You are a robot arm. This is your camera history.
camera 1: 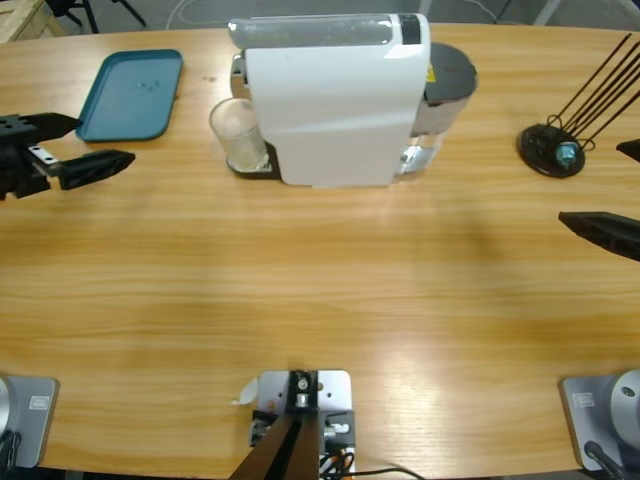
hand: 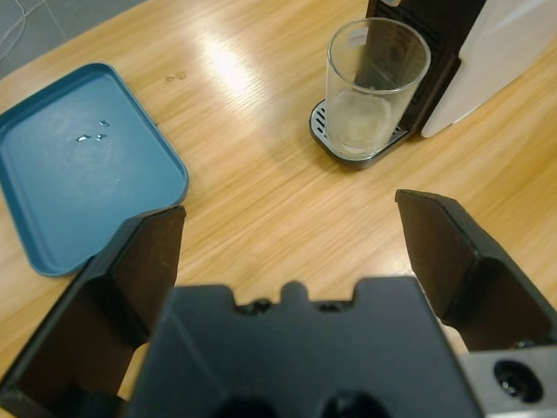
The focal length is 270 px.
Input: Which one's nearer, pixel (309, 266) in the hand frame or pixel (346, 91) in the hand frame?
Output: pixel (346, 91) in the hand frame
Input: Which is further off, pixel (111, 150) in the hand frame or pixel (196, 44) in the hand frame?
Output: pixel (196, 44) in the hand frame
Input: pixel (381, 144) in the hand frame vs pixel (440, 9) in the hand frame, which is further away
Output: pixel (381, 144) in the hand frame
